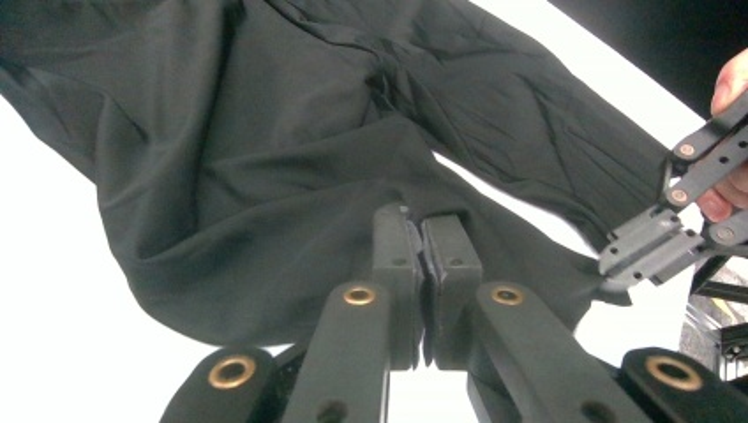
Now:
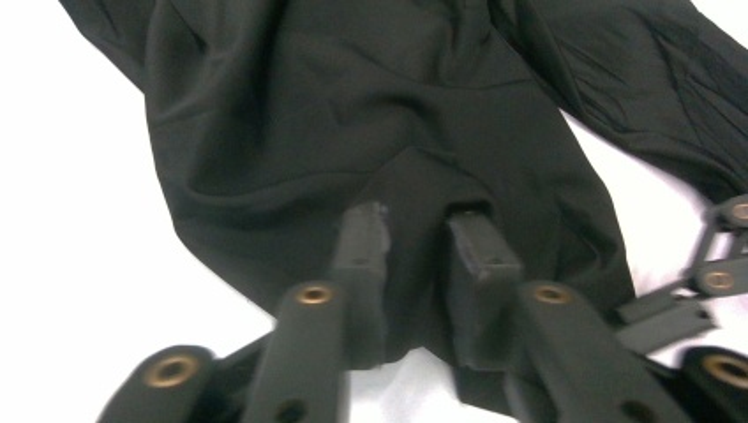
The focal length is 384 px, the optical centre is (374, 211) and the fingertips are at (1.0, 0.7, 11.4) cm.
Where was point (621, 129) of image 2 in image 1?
[509, 179]
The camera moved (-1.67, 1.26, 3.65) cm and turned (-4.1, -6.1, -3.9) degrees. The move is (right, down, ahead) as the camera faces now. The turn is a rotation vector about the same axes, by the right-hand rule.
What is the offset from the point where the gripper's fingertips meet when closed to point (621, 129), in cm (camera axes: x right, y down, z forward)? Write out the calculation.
Same point in image 1: (509, 179)
Lens distortion: small
Corrected for the turn = (509, 179) rotated by (4.1, 6.1, 3.9) degrees = (561, 160)
Disparity in x = 561 - 621 = -60 px
Pixels from centre = 561 - 374 = 187 px
Depth = (focal length * move right - pixels from centre * move ahead) / disparity = (384 * (-1.67) - 187 * 3.65) / (-60) = (-641.28 - 682.55) / (-60) = -1323.83 / (-60) = 22.1 cm
Right of the camera: about 14.4 cm
Down from the camera: about -4.8 cm
From the fingertips = (right, down, depth) - fingertips = (14.4, -4.8, 22.1) - (1.0, 0.7, 11.4) = (13.4, -5.5, 10.7) cm
Would closing now pinch that exact spot? no
